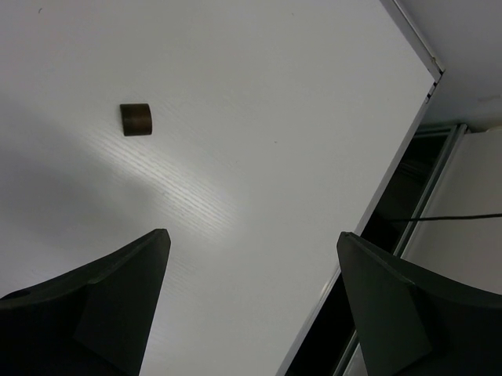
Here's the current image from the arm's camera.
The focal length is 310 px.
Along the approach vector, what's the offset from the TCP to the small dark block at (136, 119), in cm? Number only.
19.6
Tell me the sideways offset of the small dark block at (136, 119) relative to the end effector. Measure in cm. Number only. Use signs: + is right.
-12.5
